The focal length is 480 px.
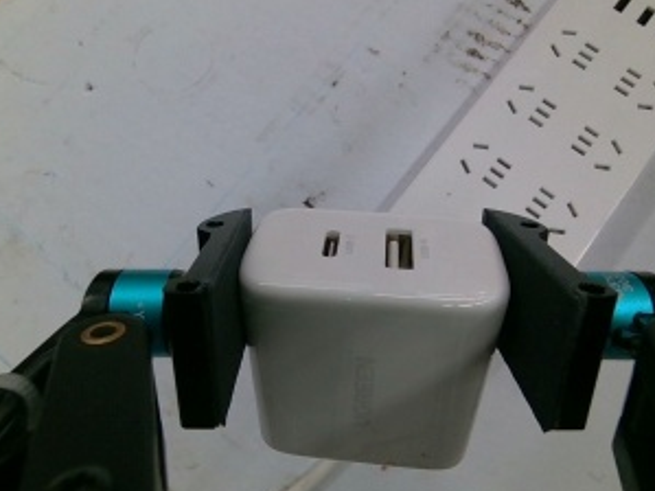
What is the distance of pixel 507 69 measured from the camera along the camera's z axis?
0.820 feet

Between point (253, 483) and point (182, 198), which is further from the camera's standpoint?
point (182, 198)

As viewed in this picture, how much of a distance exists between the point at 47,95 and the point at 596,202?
31.6cm

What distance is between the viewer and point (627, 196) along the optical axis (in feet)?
0.859

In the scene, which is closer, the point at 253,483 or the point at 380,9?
the point at 253,483

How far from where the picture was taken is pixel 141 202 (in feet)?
0.882

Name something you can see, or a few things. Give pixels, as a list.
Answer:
- white USB charger block (375, 336)

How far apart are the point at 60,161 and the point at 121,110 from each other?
0.046 meters

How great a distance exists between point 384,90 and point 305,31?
0.063 m

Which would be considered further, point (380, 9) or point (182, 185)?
point (380, 9)

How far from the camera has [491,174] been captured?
0.237 meters

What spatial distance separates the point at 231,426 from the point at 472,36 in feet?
0.859

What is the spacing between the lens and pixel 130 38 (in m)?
0.294

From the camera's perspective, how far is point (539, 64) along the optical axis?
0.250m

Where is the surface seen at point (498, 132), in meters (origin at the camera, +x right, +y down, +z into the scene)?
(0.087, -0.058, 0.242)

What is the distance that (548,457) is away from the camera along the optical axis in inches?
9.17

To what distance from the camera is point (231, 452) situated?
23.7cm

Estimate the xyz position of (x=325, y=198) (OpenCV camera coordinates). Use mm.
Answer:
(-1, -26, 266)
